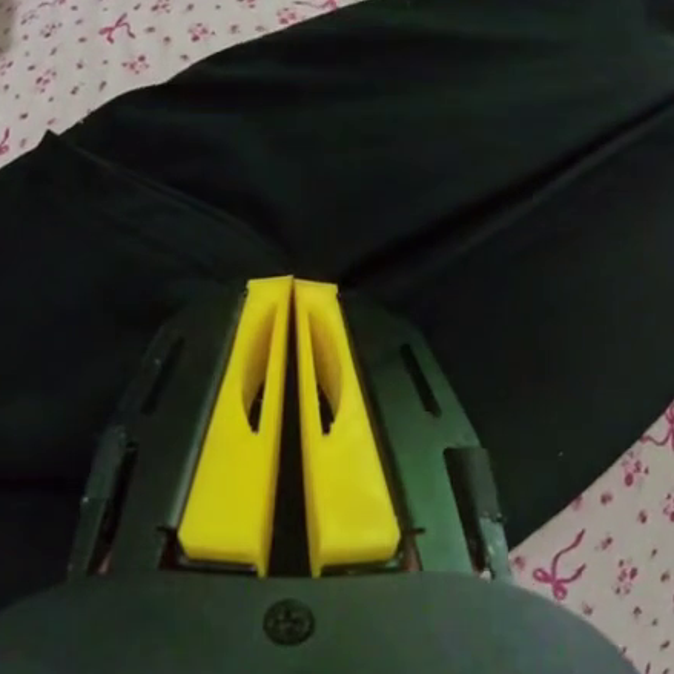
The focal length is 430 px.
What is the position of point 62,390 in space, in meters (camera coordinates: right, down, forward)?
(-0.139, 0.031, 0.192)

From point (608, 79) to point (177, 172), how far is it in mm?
308

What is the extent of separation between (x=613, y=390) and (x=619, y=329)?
0.033 meters

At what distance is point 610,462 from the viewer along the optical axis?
0.655 feet

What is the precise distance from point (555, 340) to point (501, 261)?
0.049 metres

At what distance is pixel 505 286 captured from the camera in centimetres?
21.0

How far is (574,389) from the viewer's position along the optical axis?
0.202 m

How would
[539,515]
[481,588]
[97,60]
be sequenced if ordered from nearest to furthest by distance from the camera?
1. [481,588]
2. [539,515]
3. [97,60]

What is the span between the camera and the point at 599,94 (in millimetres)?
241

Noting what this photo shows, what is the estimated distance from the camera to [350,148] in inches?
8.78

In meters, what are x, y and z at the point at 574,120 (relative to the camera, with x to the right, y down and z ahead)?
(0.158, -0.134, 0.235)

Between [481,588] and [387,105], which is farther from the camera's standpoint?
[387,105]

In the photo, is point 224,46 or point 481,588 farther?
point 224,46

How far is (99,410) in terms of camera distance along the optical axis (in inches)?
7.49

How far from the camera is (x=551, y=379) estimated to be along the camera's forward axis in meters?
0.203

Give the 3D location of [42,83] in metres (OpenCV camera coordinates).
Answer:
(-0.214, -0.181, 0.231)

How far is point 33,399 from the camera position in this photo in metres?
0.190

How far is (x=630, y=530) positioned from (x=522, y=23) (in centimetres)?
34.1

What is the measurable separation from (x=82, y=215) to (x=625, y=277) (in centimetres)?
31.0

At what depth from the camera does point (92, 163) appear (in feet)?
0.693

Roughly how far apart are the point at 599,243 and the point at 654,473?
0.135m

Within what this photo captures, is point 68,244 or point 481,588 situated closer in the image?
point 481,588

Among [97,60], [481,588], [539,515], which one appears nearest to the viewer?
[481,588]
